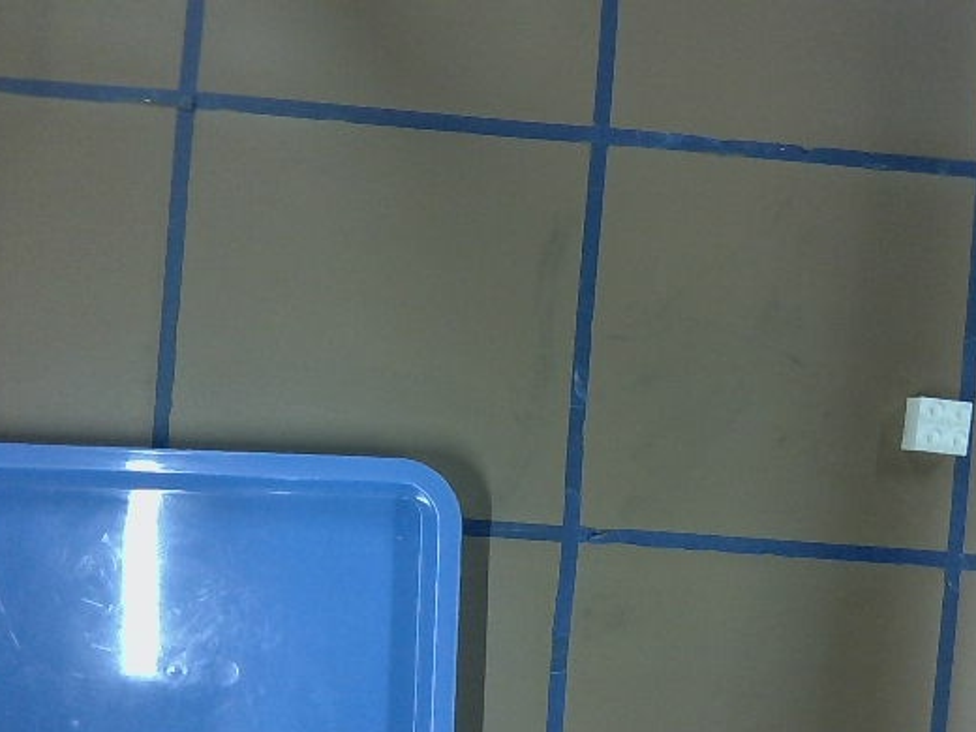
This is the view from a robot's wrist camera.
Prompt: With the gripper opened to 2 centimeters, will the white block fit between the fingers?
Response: No.

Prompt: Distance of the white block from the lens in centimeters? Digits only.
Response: 52.3

